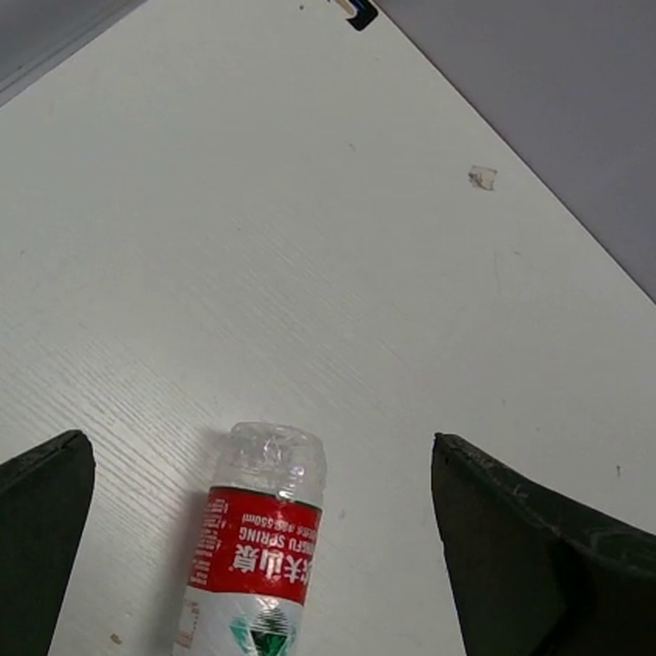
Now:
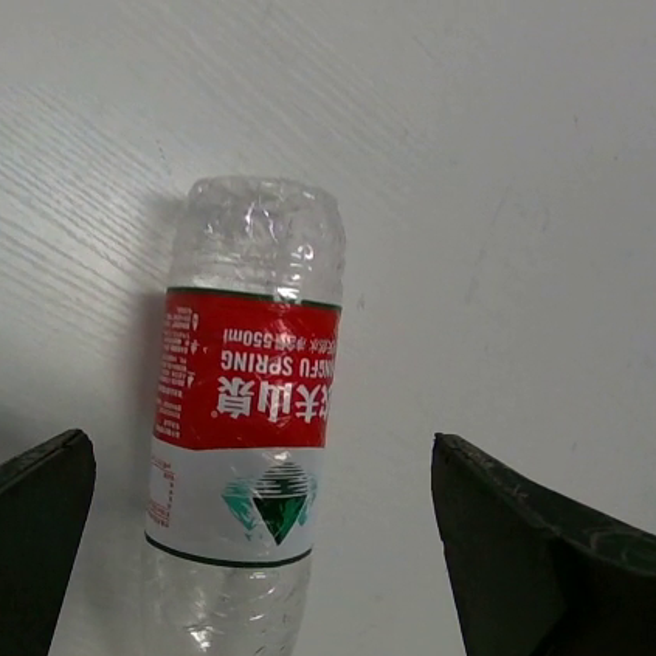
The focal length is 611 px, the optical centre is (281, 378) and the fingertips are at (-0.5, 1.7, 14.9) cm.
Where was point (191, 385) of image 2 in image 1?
[218, 549]
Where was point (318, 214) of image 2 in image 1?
[309, 449]
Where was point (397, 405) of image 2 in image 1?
[367, 595]
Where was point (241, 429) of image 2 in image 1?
[247, 580]
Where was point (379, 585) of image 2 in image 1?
out of view
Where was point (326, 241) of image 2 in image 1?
[312, 465]
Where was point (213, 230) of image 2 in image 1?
[243, 453]
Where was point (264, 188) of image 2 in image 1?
[277, 431]
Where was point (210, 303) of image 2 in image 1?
[236, 496]
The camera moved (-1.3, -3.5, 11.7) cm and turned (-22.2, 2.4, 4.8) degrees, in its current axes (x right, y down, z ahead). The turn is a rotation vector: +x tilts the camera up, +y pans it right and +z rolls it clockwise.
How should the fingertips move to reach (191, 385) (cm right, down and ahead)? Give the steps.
Match in image 1: (218, 549)
Lens distortion: small
With the camera's turn undone = (218, 549) rotated by (22.2, -2.4, -4.8) degrees = (199, 314)
Shift in y = 314 - 385 = -71 px
Pixels from centre = 314 - 378 = -64 px
Depth = (focal length · move down - pixels from centre · move ahead) / shift = (611 · (-3.5) - (-64) · 11.7) / (-71) = (-2138.5 - (-748.8)) / (-71) = -1389.7 / (-71) = 19.6 cm
Right of the camera = (x - centre x) · depth / focal length = (191 - 281) · 19.6 / 611 = -2.9 cm
Down from the camera = (y - centre y) · depth / focal length = (385 - 378) · 19.6 / 611 = 0.2 cm
Offset = (right, down, depth) - fingertips = (-2.9, 0.2, 19.6) - (-0.5, 1.7, 14.9) = (-2.4, -1.5, 4.7) cm
Between the fingers? no
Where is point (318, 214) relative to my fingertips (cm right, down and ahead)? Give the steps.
Match in image 1: (309, 449)
Lens distortion: small
With the camera's turn undone = (309, 449) rotated by (22.2, -2.4, -4.8) degrees = (279, 206)
Shift in x = 279 - 318 = -39 px
Pixels from centre = 279 - 281 = -2 px
Depth = (focal length · move right - pixels from centre · move ahead) / shift = (611 · (-1.3) - (-2) · 11.7) / (-39) = (-794.3 - (-23.4)) / (-39) = -770.9 / (-39) = 19.8 cm
Right of the camera = (x - centre x) · depth / focal length = (318 - 281) · 19.8 / 611 = 1.2 cm
Down from the camera = (y - centre y) · depth / focal length = (214 - 378) · 19.8 / 611 = -5.3 cm
Offset = (right, down, depth) - fingertips = (1.2, -5.3, 19.8) - (-0.5, 1.7, 14.9) = (1.7, -7.0, 4.9) cm
Between the fingers? no
